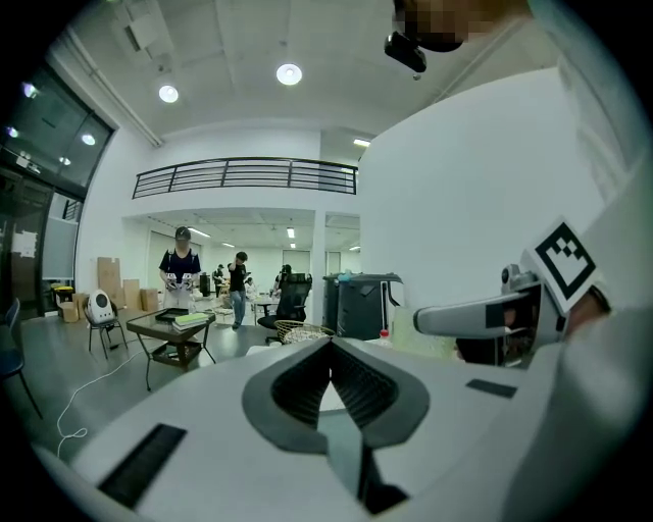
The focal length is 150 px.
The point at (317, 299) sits 2.92 metres from the camera.
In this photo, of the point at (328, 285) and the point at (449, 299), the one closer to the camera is the point at (449, 299).
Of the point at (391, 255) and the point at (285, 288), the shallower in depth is the point at (391, 255).
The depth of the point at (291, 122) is 3.21 metres.
